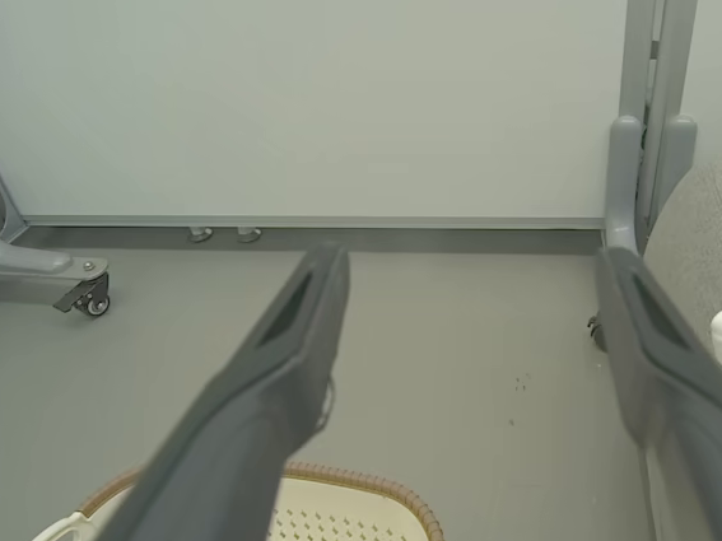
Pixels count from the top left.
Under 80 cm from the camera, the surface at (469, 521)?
Yes.
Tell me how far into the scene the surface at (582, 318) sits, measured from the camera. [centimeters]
About 81.0 cm.
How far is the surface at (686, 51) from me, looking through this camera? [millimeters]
About 688 mm.
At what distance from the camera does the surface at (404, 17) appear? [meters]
About 0.749 m.
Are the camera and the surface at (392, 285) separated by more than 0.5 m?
Yes.
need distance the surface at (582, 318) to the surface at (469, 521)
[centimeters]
About 31.7 cm.
